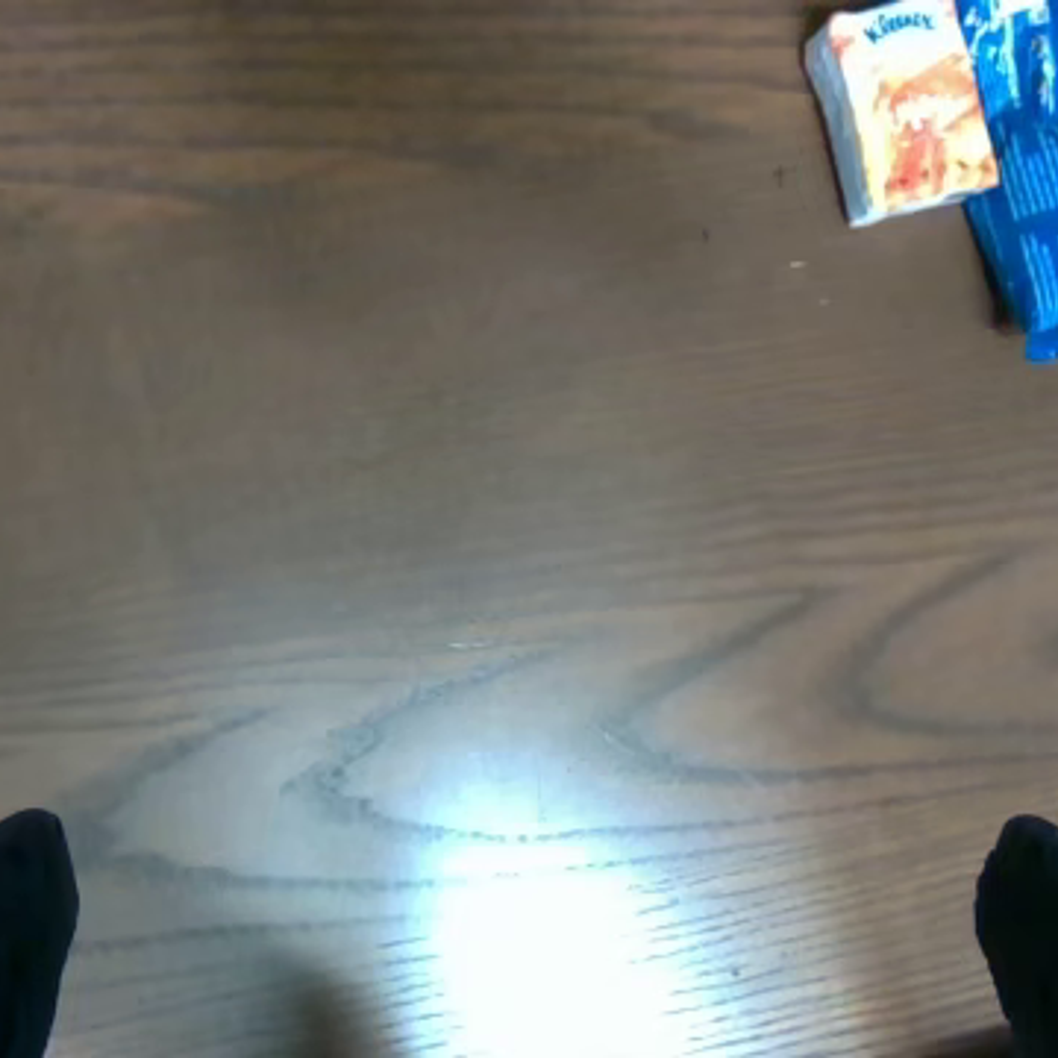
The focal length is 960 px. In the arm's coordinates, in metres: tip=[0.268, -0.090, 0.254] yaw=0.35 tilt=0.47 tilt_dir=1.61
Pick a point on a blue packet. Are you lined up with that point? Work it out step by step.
Blue packet: at (1047, 221)
Where the gripper would land: (411, 614)
Gap right in the picture ≈ 0.233 m
Gap up in the picture ≈ 0.148 m
Picture right, in the arm's axes = (cos(yaw), sin(yaw)) = (cos(0.35), sin(0.35)) = (0.939, 0.343)
Picture up, in the arm's axes = (-sin(yaw), cos(yaw)) = (-0.343, 0.939)
Move = gap right · picture right + gap up · picture up = 0.233 · (0.939, 0.343) + 0.148 · (-0.343, 0.939) = (0.168, 0.219) m
Goal = tip + move = (0.268, -0.090) + (0.168, 0.219) = (0.436, 0.129) m
Distance to move = √(0.168² + 0.219²) = 0.276 m
Lined up (within 0.02 m)? 0.276 ≥ 0.02, so no
